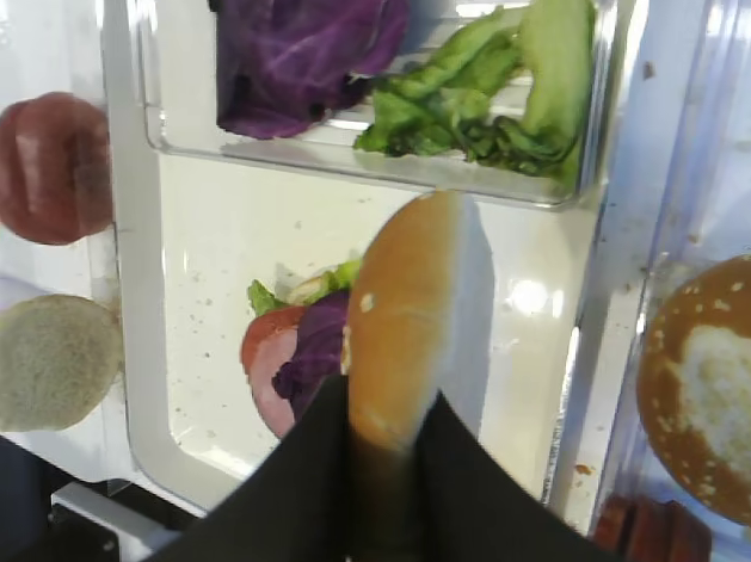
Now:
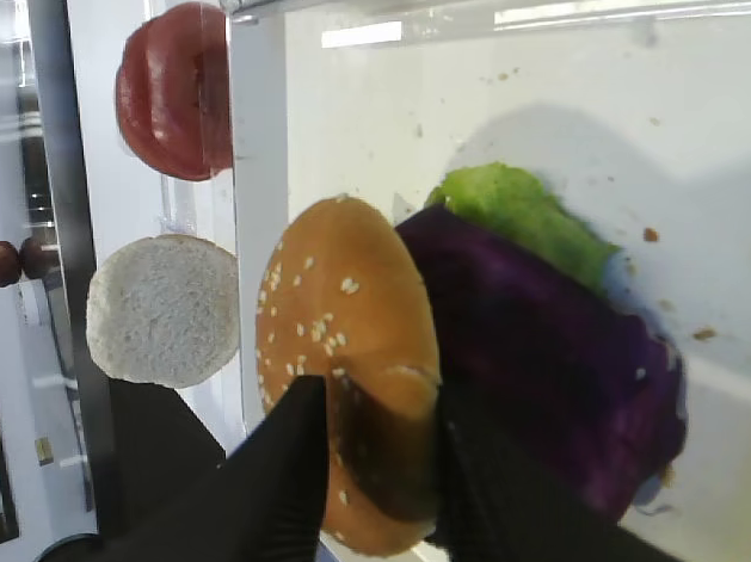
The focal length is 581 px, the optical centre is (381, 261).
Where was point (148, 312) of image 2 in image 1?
[32, 368]
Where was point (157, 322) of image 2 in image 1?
[40, 376]
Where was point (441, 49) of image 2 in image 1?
[314, 173]
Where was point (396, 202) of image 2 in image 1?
[279, 268]
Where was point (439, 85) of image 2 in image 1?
[314, 195]
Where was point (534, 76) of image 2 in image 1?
[382, 203]
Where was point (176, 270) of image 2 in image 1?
[54, 327]
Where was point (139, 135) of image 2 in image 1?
[14, 213]
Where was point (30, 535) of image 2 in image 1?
out of view
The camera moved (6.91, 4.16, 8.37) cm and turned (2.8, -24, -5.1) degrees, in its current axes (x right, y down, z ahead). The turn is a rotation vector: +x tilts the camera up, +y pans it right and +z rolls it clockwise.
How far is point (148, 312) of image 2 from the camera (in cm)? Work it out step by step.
In image 1: (32, 368)
Lens distortion: small
Corrected for the turn = (32, 368) rotated by (-2.8, 24, 5.1) degrees = (300, 363)
Shift in x = 300 - 148 = 152 px
Pixels from centre = 300 - 381 = -81 px
Depth = (focal length * move right - pixels from centre * move ahead) / shift = (581 * 6.91 - (-81) * 8.37) / 152 = (4014.71 - (-677.97)) / 152 = 4692.68 / 152 = 30.9 cm
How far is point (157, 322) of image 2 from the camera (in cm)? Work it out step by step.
In image 1: (40, 376)
Lens distortion: small
Corrected for the turn = (40, 376) rotated by (-2.8, 24, 5.1) degrees = (305, 371)
Shift in x = 305 - 157 = 148 px
Pixels from centre = 305 - 381 = -76 px
Depth = (focal length * move right - pixels from centre * move ahead) / shift = (581 * 6.91 - (-76) * 8.37) / 148 = (4014.71 - (-636.12)) / 148 = 4650.83 / 148 = 31.4 cm
